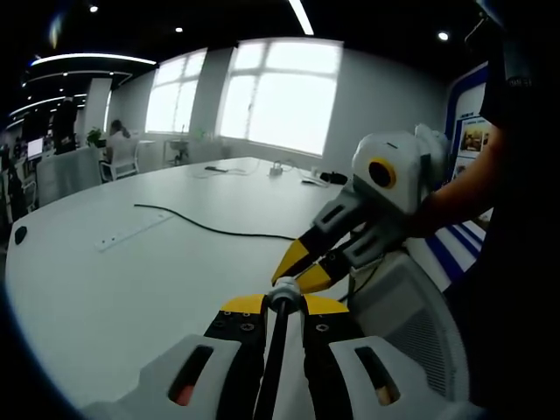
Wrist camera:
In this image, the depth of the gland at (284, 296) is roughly 4 inches.
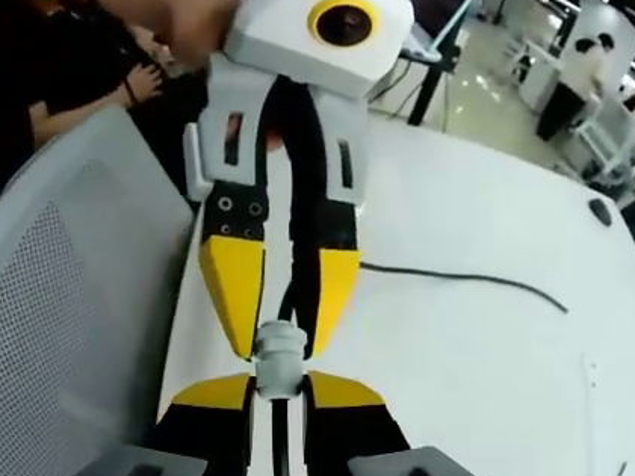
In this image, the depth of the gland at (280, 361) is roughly 4 inches.
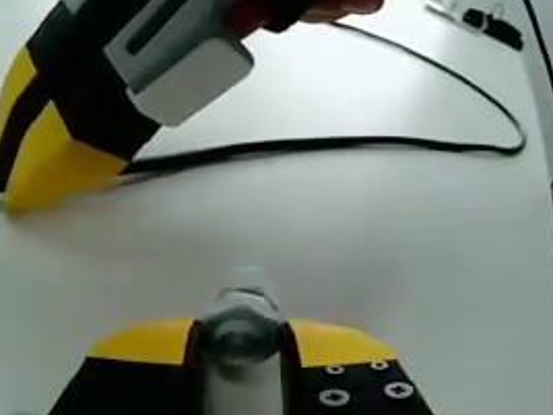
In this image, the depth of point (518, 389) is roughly 6 inches.
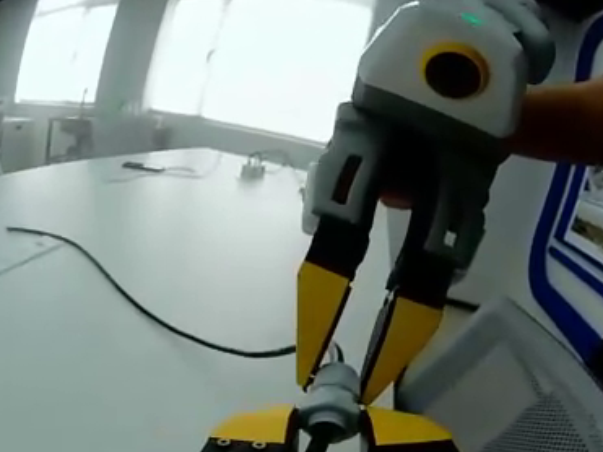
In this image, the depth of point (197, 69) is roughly 103 inches.
